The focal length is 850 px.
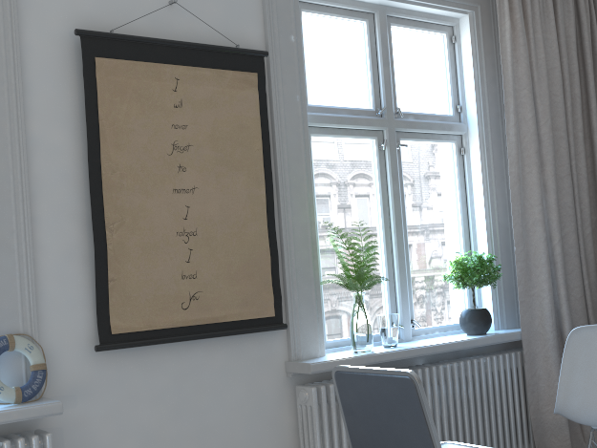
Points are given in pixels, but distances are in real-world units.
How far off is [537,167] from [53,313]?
234cm

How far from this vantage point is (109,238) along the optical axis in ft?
10.0

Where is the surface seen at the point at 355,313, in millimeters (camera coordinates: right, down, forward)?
(243, 380, 3572)

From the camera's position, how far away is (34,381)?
2.83 metres

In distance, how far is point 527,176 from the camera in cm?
406

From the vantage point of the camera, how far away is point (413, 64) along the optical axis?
4174mm

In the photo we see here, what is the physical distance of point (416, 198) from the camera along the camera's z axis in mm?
4106

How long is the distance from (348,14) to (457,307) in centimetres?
151

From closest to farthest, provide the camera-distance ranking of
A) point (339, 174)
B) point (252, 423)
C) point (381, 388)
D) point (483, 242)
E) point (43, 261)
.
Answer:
point (381, 388) → point (43, 261) → point (252, 423) → point (339, 174) → point (483, 242)

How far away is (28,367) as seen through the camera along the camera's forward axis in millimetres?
2879

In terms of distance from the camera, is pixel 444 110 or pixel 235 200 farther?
pixel 444 110

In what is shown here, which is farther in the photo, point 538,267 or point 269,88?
point 538,267

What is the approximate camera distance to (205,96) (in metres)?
3.32

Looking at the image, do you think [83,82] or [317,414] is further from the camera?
[317,414]

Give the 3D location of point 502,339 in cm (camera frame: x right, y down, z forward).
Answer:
(96, 54, 391)

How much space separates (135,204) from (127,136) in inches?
9.8

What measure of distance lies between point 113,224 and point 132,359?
1.61 ft

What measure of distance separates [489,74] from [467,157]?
1.44ft

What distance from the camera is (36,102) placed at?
9.85 feet

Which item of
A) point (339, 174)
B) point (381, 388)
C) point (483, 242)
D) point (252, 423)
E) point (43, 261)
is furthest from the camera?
point (483, 242)

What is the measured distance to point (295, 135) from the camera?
3567mm

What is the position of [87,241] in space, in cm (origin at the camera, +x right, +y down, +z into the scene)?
(-74, 6, 305)

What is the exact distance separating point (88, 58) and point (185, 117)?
0.41 meters
